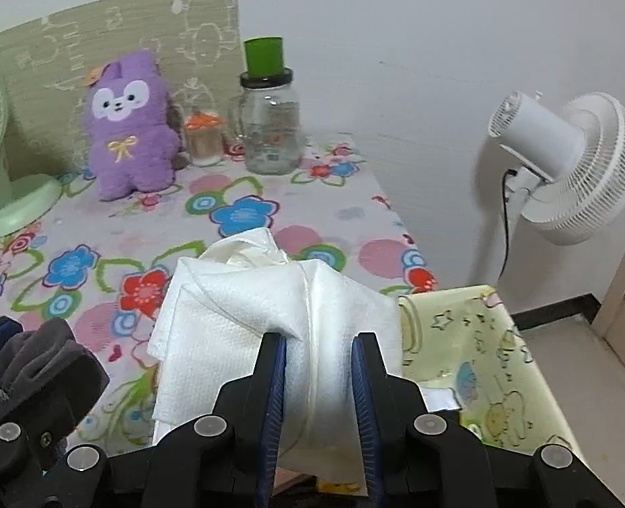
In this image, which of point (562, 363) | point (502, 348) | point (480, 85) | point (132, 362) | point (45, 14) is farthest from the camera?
point (562, 363)

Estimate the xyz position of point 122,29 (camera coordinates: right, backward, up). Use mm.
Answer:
(-299, -529, 348)

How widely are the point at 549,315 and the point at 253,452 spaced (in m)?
1.373

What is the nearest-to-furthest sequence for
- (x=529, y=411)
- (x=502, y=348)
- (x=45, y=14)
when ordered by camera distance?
(x=529, y=411) < (x=502, y=348) < (x=45, y=14)

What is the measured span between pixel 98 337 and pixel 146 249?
0.438ft

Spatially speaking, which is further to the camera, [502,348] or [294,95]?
[294,95]

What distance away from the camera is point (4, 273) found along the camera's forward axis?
42.6 cm

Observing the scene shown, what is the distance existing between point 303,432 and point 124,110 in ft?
1.772

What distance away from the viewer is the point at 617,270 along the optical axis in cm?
104.7

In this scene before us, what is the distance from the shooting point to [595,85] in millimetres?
694

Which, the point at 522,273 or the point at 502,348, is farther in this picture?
the point at 522,273

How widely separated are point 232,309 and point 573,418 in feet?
4.005

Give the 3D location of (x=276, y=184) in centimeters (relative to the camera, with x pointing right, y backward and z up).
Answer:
(-4.8, -54.9, 9.2)

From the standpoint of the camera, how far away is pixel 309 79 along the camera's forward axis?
637 mm

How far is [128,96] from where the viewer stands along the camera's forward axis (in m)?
0.521

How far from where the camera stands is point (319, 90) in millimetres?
650

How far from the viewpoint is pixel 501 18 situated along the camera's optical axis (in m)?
0.601

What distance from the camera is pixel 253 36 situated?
0.580 metres

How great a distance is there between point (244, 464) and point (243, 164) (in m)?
0.567

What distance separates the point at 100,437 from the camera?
26.5cm

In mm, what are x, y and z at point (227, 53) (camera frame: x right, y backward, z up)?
(-136, -590, 315)

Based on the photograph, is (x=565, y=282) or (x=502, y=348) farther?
(x=565, y=282)

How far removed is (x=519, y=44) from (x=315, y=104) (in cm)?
40.7
